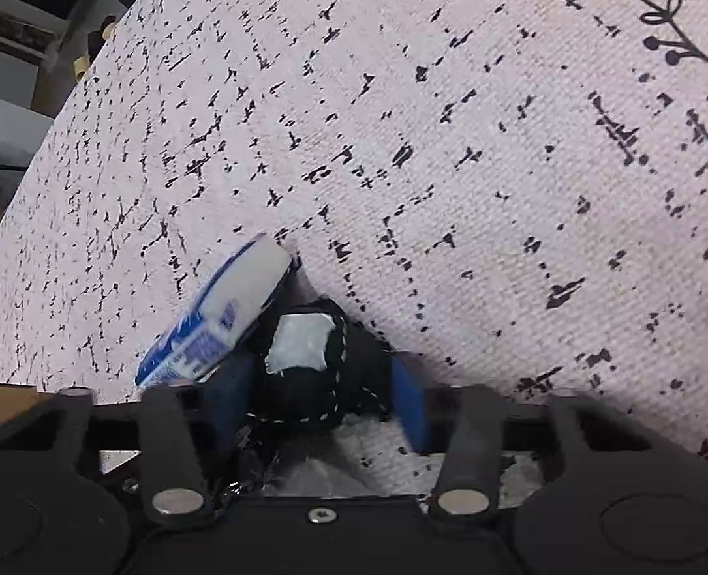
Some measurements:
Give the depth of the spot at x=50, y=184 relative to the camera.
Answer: about 0.453 meters
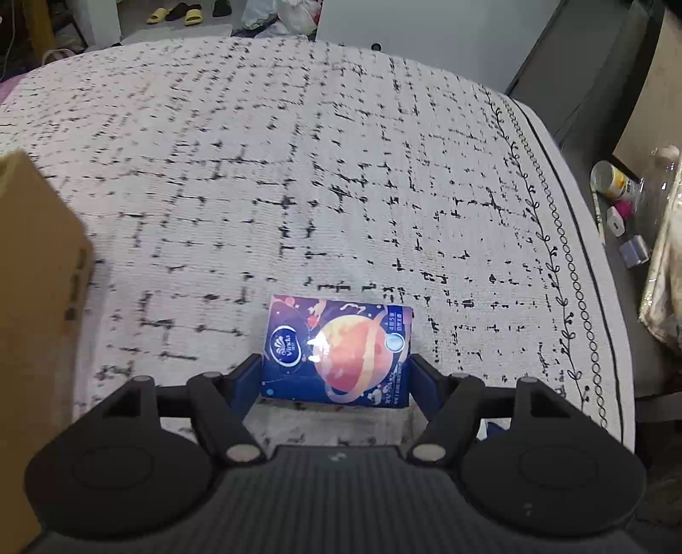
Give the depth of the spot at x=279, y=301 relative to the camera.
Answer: about 0.148 meters
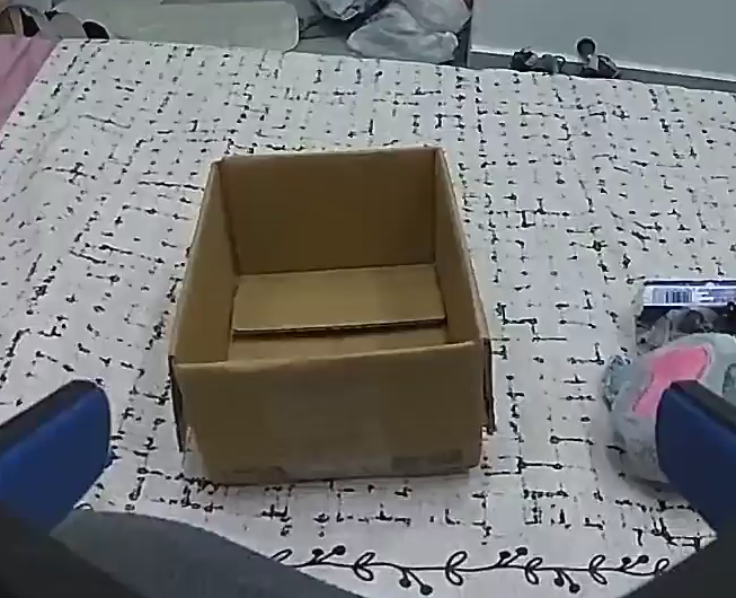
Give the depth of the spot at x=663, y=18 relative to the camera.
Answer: about 1.722 meters
